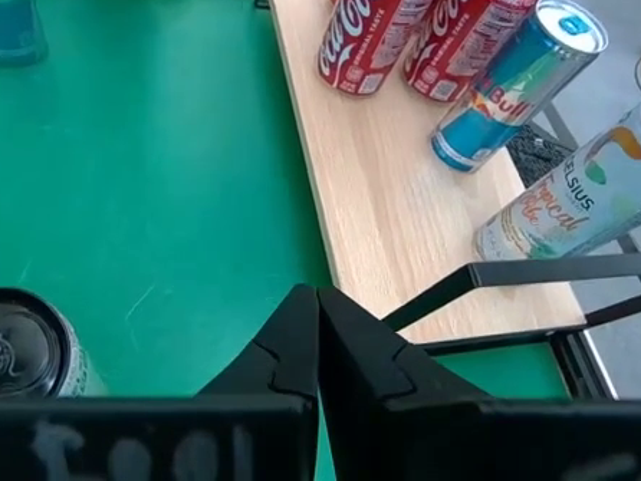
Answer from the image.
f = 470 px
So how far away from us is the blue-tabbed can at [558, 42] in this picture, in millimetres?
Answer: 295 mm
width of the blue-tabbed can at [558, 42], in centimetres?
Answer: 4.7 cm
